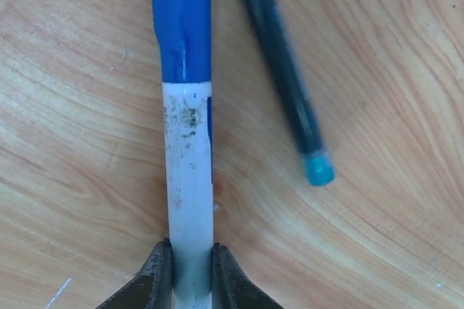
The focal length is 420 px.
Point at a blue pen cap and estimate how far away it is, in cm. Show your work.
Position in the image: (193, 40)
Opposite edges: (154, 26), (210, 26)
Span in pixels = 210 − 154 = 56 px
Physical span ≈ 1.6 cm
Depth = focal length × physical span ÷ span in pixels = 420 × 1.6 ÷ 56 = 12.0 cm
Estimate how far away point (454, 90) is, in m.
0.14
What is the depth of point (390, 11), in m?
0.13
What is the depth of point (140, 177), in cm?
14.1
